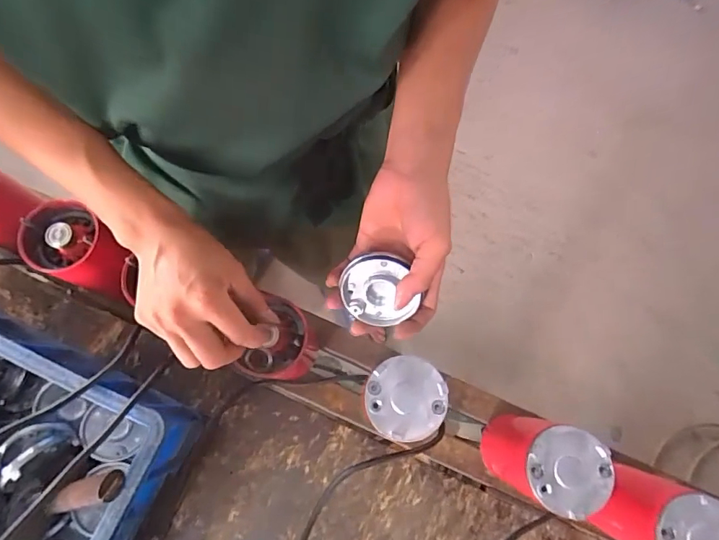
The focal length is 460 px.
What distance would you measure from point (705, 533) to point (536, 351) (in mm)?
1032

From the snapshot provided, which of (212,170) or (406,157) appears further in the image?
(212,170)

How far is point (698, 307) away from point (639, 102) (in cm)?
84.5

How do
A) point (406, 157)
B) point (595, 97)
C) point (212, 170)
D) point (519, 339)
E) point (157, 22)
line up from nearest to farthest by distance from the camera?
point (157, 22) < point (406, 157) < point (212, 170) < point (519, 339) < point (595, 97)

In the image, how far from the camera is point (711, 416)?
55.68 inches

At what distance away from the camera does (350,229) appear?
61.1 cm

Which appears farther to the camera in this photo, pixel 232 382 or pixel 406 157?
pixel 232 382

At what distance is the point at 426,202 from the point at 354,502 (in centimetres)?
38.5

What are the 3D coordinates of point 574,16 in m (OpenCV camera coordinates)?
(0.898, -1.055, 1.907)

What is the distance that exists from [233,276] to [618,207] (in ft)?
5.106

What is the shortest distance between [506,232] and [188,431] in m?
1.311

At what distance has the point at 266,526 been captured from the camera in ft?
1.780

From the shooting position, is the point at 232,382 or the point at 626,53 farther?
the point at 626,53

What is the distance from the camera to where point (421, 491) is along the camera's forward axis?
555 millimetres

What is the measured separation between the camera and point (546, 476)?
0.407m

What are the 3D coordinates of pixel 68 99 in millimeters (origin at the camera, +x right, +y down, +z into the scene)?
(-219, -128, 345)

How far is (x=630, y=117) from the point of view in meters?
1.776

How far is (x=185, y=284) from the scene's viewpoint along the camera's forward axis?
0.362 m

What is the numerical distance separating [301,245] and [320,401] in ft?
0.686

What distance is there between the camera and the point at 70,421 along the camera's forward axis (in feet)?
1.751

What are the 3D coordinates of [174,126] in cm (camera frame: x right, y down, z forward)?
(-14.8, -11.4, 36.6)

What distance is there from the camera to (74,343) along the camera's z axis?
1.930 ft

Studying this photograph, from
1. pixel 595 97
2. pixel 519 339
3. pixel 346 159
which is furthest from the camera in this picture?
pixel 595 97
